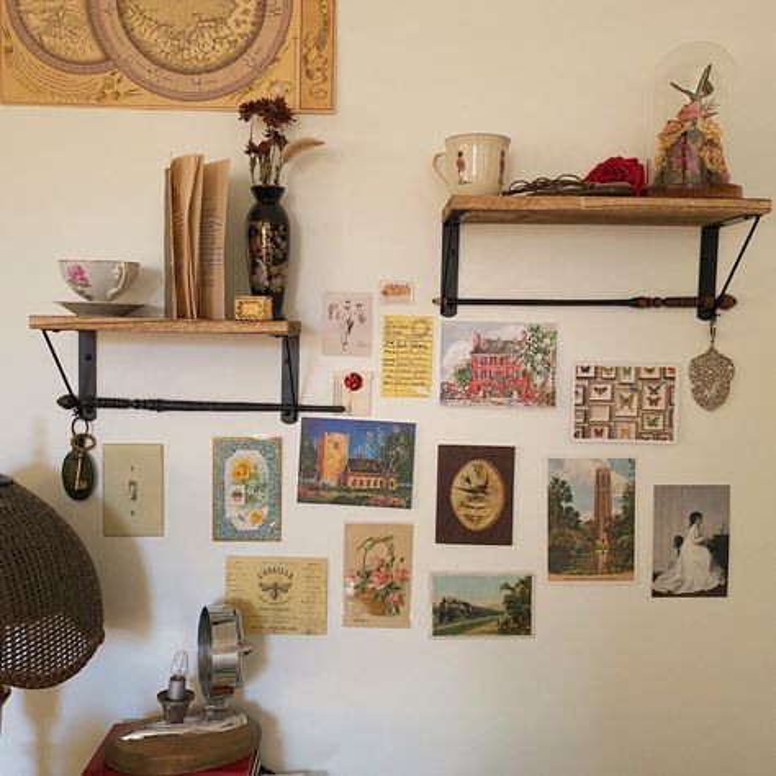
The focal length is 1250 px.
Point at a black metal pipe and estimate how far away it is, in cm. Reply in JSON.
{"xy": [192, 406], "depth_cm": 163.9}
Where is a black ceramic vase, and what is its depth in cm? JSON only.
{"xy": [267, 246], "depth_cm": 155.9}
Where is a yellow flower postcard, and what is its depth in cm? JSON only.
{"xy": [246, 488], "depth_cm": 165.3}
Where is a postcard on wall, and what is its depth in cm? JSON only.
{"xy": [591, 519], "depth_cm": 166.7}
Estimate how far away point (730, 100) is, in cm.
162.7
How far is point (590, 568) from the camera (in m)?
1.669
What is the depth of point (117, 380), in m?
1.646
